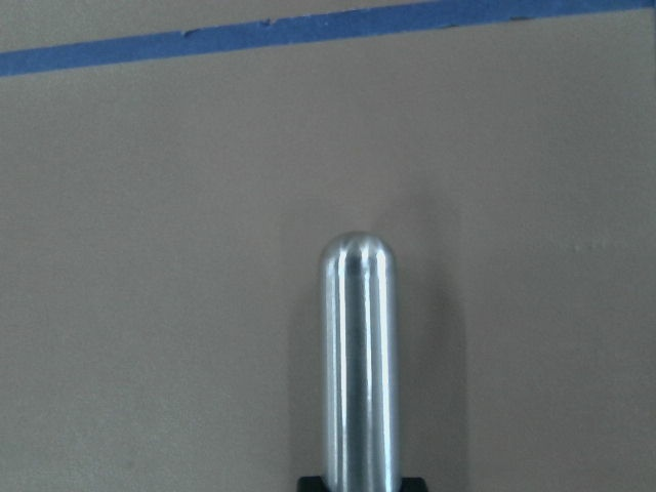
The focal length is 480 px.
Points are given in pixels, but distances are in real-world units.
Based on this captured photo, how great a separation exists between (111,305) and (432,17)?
0.158 m

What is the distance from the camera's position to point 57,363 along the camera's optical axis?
0.614 ft

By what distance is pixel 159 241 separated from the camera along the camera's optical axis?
7.09 inches

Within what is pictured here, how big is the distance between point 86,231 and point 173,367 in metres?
0.063

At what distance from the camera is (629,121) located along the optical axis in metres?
0.154

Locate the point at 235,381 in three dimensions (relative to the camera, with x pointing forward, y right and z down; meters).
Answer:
(0.176, -0.034, 0.049)

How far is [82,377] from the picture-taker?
0.186 metres

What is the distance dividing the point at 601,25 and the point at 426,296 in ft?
0.348

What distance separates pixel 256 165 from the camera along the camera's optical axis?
17.4cm

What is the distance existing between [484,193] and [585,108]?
42mm

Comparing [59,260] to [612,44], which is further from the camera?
[59,260]

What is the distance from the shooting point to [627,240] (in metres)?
0.155

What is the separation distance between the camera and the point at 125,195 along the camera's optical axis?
0.598ft

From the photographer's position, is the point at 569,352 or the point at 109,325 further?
the point at 109,325

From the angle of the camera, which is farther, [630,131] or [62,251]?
[62,251]

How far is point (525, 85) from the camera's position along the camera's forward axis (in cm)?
15.9

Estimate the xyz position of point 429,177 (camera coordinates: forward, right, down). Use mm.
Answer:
(164, 35, -24)

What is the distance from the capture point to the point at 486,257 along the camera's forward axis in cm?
16.2

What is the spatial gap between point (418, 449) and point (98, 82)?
0.181 meters

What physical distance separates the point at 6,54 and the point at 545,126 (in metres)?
0.207

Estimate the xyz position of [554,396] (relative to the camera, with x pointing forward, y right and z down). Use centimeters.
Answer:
(15.9, 7.5, 4.9)
